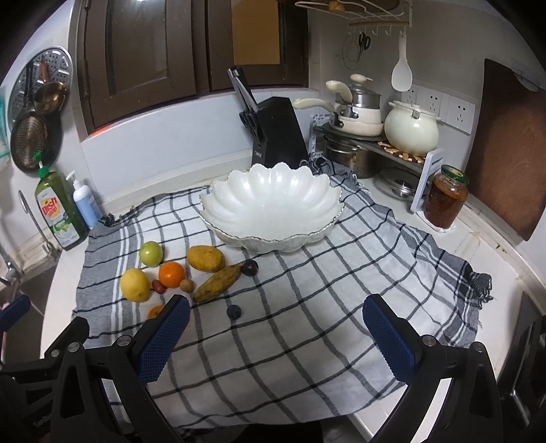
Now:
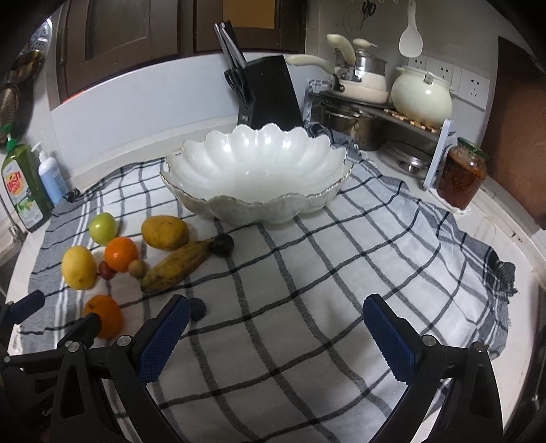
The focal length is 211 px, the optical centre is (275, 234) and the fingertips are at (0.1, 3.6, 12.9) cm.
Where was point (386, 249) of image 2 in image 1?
[369, 268]
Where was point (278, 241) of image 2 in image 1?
[289, 264]
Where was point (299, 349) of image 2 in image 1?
[303, 337]
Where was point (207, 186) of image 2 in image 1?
[233, 219]
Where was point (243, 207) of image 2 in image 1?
[265, 243]
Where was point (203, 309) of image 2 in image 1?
[239, 311]
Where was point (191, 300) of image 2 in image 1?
[231, 306]
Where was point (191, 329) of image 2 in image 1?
[232, 325]
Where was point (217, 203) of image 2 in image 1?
[248, 241]
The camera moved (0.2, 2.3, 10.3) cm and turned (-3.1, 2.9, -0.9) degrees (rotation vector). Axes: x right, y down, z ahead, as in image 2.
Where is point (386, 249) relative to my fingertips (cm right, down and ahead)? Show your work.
Match in image 1: (369, 268)
Lens distortion: large, but it has little effect on this depth
With the camera's turn undone = (369, 268) rotated by (3.1, -2.9, 0.9) degrees = (355, 257)
Shift in x = 355 - 386 = -31 px
Pixels from centre = 355 - 275 = 80 px
Depth = (focal length * move right - pixels from centre * move ahead) / shift = (211 * 0.2 - 80 * 10.3) / (-31) = (42.2 - 824) / (-31) = -781.8 / (-31) = 25.2 cm
Right of the camera: about 14.6 cm
Down from the camera: about 2.0 cm
From the fingertips = (right, down, depth) - fingertips = (14.6, 2.0, 25.2) - (0.1, 3.6, 12.9) = (14.5, -1.6, 12.3) cm
Between the fingers? no
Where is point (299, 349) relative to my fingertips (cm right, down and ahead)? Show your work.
Match in image 1: (303, 337)
Lens distortion: large, but it has little effect on this depth
With the camera's turn undone = (303, 337) rotated by (3.1, -2.9, 0.9) degrees = (290, 323)
Shift in y = 323 - 349 = -26 px
Pixels from centre = 323 - 234 = 89 px
Depth = (focal length * move down - pixels from centre * move ahead) / shift = (211 * 2.3 - 89 * 10.3) / (-26) = (485.3 - 916.7) / (-26) = -431.4 / (-26) = 16.6 cm
Right of the camera: about 2.1 cm
Down from the camera: about 10.2 cm
From the fingertips = (right, down, depth) - fingertips = (2.1, 10.2, 16.6) - (0.1, 3.6, 12.9) = (2.0, 6.6, 3.7) cm
Between the fingers? no
